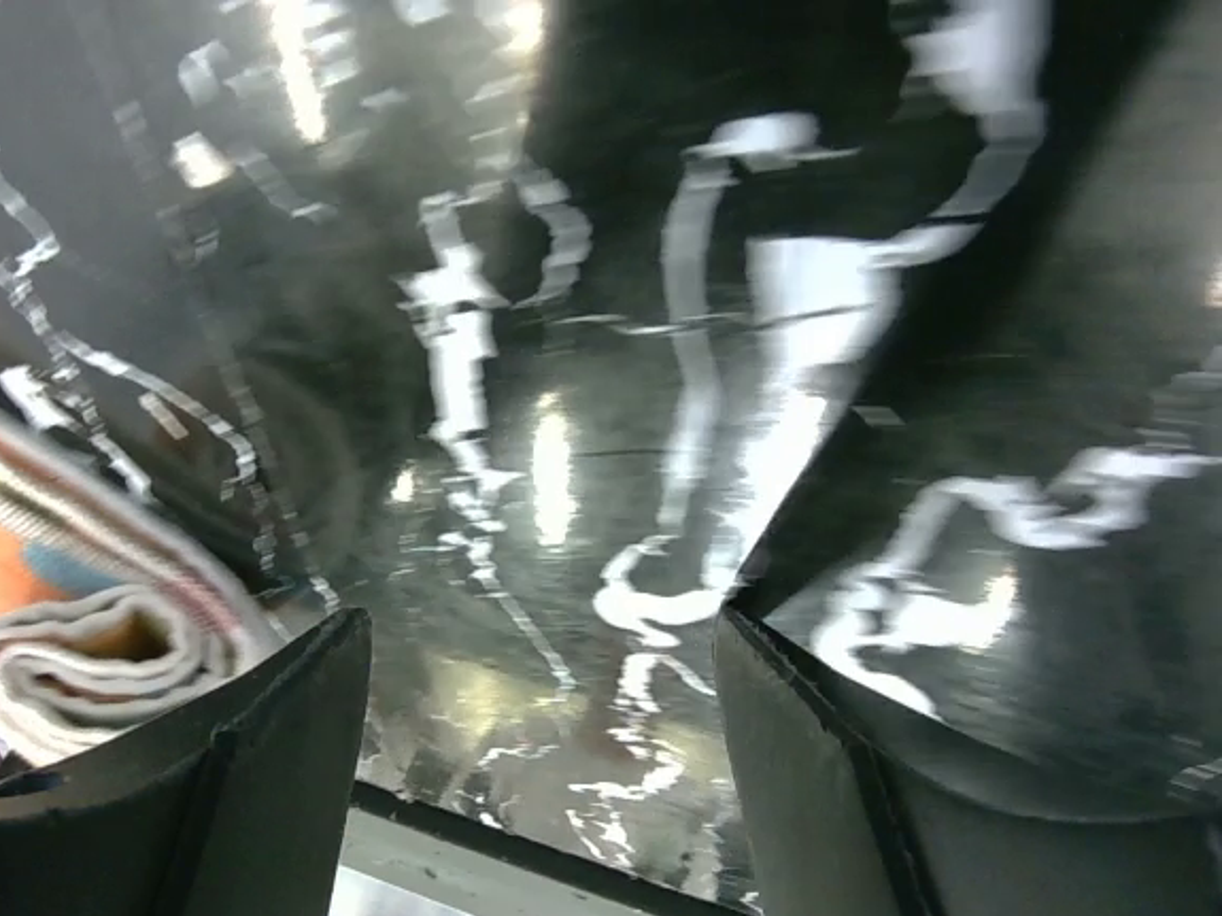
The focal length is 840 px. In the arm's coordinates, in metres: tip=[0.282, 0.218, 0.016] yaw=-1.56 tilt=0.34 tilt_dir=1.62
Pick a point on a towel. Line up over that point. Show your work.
Towel: pixel (96, 617)
Going straight down, the gripper lands at: (561, 577)
Gap right in the image ≈ -0.109 m
Gap up in the image ≈ -0.039 m
Image right, in the arm's axes = (cos(yaw), sin(yaw)) = (cos(-1.56), sin(-1.56)) = (0.011, -1.000)
Image up, in the arm's axes = (-sin(yaw), cos(yaw)) = (1.000, 0.011)
Move = gap right * image right + gap up * image up = -0.109 * (0.011, -1.000) + (-0.039) * (1.000, 0.011) = (-0.040, 0.109) m
Target = tip + move = (0.282, 0.218) + (-0.040, 0.109) = (0.242, 0.327) m
Length of the move = sqrt((-0.040)^2 + 0.109^2) = 0.116 m
Lined up already (within 0.02 m)? 0.116 >= 0.02, so no
